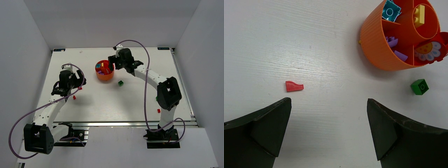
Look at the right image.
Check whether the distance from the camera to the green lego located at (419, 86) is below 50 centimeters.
yes

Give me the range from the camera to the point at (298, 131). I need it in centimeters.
27 centimeters or so.

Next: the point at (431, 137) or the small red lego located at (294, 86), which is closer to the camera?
The point at (431, 137) is in front.

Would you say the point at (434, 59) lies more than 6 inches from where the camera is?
yes

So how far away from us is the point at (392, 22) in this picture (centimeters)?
Depth: 24 centimeters.

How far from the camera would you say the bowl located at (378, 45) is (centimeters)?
Its depth is about 25 centimeters.

